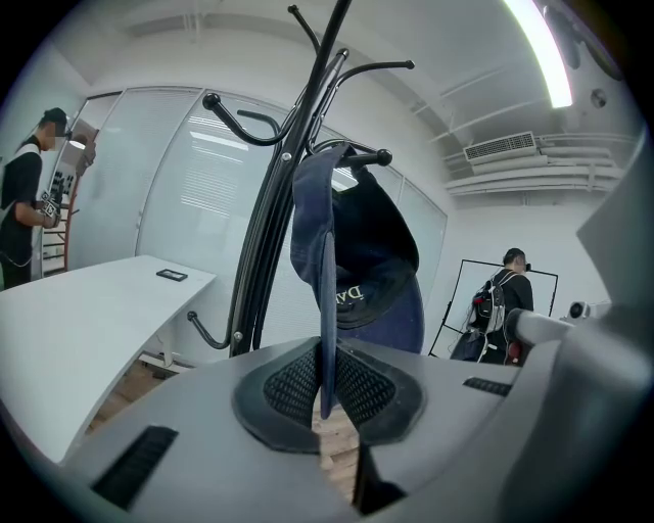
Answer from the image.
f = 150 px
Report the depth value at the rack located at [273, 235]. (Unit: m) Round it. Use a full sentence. From the lens, the rack located at [273, 235] is about 0.20 metres away.
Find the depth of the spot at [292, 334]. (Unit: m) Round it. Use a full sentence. The spot at [292, 334] has a depth from the camera of 1.25 metres.
